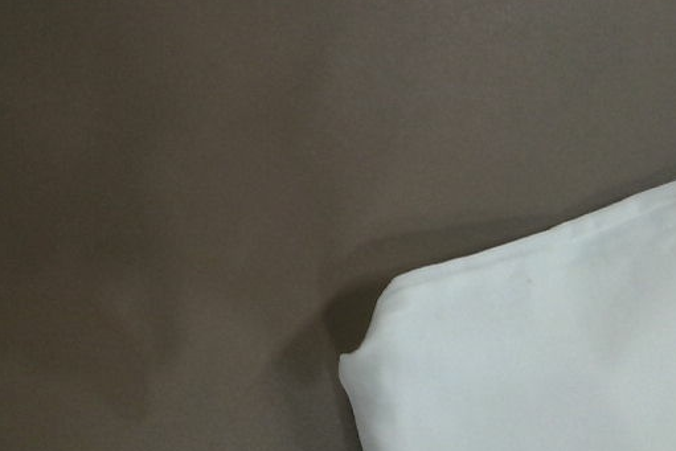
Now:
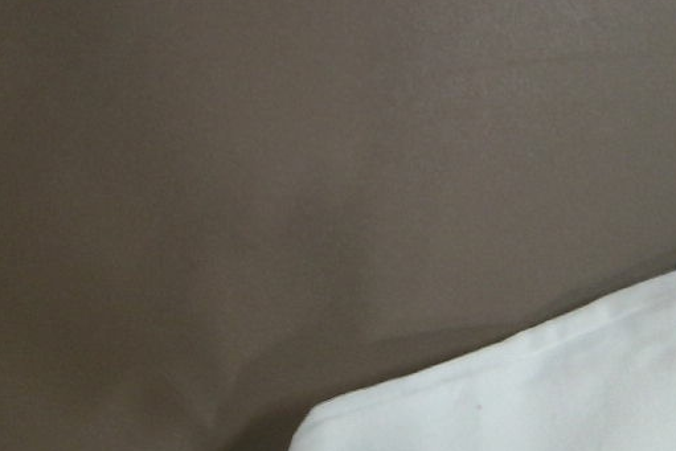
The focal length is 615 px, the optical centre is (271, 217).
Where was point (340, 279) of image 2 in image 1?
[413, 175]
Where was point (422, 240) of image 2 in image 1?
[482, 143]
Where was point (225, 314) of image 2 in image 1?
[321, 201]
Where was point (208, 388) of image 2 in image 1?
[307, 261]
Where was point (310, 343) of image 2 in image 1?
[388, 227]
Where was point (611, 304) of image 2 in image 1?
[641, 201]
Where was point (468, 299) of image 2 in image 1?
[518, 194]
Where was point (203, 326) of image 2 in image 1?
[303, 210]
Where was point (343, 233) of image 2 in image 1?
[417, 136]
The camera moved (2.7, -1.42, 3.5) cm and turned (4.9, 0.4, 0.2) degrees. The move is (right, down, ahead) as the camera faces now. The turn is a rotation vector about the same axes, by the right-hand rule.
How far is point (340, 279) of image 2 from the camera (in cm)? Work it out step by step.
Match in image 1: (413, 175)
Lens distortion: small
With the camera's turn undone = (413, 175) rotated by (-4.9, -0.4, -0.2) degrees = (408, 227)
Parallax in x = 408 - 340 = 68 px
Pixels from centre = 408 - 271 = 137 px
Depth = (focal length * move right - pixels from centre * move ahead) / parallax = (615 * 2.7 - 137 * 3.5) / 68 = (1660.5 - 479.5) / 68 = 1181 / 68 = 17.4 cm
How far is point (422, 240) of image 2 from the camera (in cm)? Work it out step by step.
Match in image 1: (482, 143)
Lens distortion: small
With the camera's turn undone = (482, 143) rotated by (-4.9, -0.4, -0.2) degrees = (476, 195)
Parallax in x = 476 - 422 = 54 px
Pixels from centre = 476 - 271 = 205 px
Depth = (focal length * move right - pixels from centre * move ahead) / parallax = (615 * 2.7 - 205 * 3.5) / 54 = (1660.5 - 717.5) / 54 = 943 / 54 = 17.5 cm
